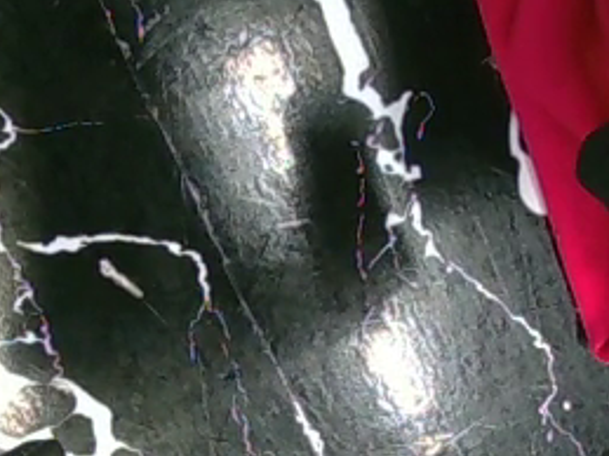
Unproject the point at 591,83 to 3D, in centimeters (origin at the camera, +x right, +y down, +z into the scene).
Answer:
(5.7, -2.8, 18.5)

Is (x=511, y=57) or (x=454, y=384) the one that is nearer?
(x=511, y=57)

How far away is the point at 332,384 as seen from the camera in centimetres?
21.1

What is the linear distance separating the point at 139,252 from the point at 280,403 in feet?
0.155

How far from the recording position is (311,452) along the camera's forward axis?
214 millimetres

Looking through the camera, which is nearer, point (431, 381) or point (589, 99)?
point (589, 99)

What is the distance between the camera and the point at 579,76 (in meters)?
0.185

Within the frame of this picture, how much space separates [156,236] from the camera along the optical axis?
199 mm

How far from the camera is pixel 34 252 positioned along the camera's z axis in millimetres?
195

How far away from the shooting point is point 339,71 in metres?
0.198

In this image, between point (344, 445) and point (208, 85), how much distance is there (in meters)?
0.088

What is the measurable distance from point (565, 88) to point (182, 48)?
3.05 inches

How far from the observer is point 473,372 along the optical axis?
0.709 feet

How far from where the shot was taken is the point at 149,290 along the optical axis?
200mm

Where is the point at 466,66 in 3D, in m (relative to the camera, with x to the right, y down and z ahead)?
(0.035, -0.034, 0.202)

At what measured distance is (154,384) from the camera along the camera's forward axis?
0.671 feet

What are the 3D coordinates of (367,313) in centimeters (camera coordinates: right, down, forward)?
(1.5, 2.0, 20.9)

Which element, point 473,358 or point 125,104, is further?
point 473,358

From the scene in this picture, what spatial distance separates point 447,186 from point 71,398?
0.096 m

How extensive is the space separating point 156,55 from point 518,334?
103 mm
